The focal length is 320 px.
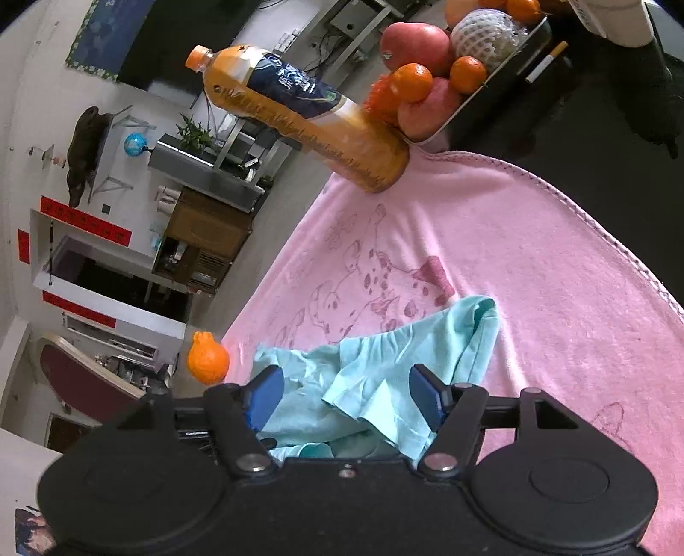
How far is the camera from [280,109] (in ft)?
0.929

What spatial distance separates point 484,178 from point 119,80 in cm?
252.0

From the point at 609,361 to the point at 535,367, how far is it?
5.2 cm

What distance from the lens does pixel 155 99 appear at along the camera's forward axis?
64.52 inches

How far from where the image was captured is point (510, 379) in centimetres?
19.0

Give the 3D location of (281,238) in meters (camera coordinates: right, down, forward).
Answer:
(-0.380, -0.316, 1.752)

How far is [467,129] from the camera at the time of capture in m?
0.281

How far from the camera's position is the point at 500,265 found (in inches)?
8.88

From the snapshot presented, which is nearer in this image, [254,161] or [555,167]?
[555,167]

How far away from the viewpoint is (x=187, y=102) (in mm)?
1727

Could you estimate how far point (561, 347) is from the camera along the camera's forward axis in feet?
0.554

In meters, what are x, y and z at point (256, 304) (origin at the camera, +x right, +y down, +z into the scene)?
(-0.182, 0.019, 0.609)

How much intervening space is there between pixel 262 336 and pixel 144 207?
2.415 meters

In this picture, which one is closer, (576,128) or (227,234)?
(576,128)

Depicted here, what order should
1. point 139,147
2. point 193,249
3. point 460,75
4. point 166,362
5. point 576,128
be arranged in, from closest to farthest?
point 576,128 < point 460,75 < point 139,147 < point 193,249 < point 166,362

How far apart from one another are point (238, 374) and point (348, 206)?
15.02 inches

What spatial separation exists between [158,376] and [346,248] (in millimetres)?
4151

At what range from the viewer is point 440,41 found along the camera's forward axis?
24.2 centimetres

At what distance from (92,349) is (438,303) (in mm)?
4498

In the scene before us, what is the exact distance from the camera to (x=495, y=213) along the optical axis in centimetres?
24.2

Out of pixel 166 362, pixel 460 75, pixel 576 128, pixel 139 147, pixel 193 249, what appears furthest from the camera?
pixel 166 362

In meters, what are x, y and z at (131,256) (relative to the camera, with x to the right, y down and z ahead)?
(-2.140, -0.377, 2.579)
